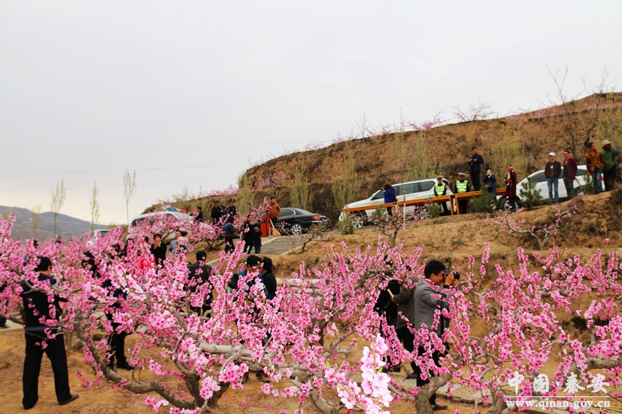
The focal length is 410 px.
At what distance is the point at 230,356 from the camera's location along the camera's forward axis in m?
3.67

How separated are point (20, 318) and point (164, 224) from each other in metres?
10.8

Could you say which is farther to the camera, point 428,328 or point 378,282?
point 378,282

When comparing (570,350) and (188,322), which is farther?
(570,350)

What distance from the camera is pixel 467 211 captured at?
1656cm

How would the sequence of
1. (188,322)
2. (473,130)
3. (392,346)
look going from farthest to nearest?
(473,130) → (392,346) → (188,322)

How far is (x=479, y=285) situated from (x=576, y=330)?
167cm

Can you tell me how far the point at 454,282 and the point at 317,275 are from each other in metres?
2.47

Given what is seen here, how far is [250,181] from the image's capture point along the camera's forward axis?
29500 millimetres

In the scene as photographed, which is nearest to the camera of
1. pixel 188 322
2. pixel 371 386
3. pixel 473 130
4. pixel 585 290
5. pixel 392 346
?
pixel 371 386

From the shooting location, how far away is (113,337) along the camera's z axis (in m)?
6.01

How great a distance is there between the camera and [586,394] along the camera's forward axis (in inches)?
191

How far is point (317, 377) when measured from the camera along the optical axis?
3430 mm

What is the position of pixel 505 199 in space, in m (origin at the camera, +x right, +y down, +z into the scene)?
(5.88, -0.24, 12.30)

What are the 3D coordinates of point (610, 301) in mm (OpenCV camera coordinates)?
(4387, 1381, 5969)

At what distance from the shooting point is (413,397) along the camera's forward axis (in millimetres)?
3949

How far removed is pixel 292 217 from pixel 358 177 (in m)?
6.91

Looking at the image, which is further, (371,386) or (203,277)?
(203,277)

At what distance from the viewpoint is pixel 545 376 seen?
3.66 metres

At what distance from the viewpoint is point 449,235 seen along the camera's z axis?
430 inches

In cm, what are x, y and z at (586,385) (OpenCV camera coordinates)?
(262, 170, 387)

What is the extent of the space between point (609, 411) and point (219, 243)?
589 inches

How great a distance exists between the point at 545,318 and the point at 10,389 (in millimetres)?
6759
